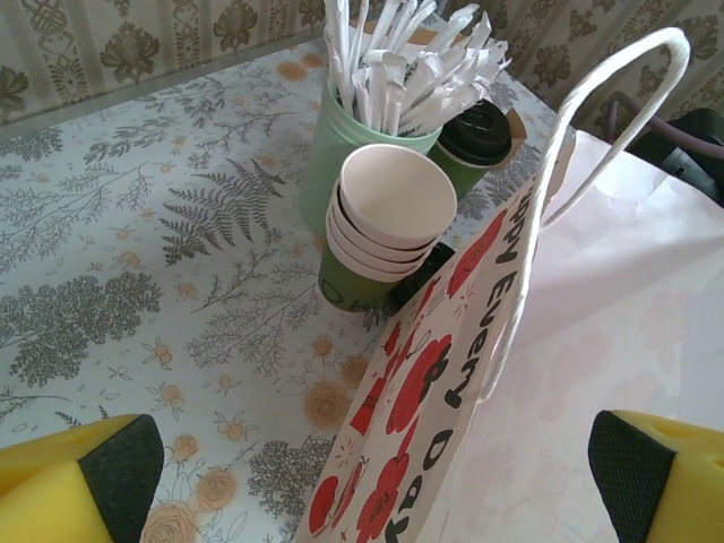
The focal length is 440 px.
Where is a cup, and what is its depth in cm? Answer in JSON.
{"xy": [398, 198], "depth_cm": 37.0}
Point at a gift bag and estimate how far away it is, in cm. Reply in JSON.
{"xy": [436, 364], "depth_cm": 19.9}
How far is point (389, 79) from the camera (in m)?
0.288
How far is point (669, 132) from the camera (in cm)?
31.1
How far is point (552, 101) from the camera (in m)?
0.780
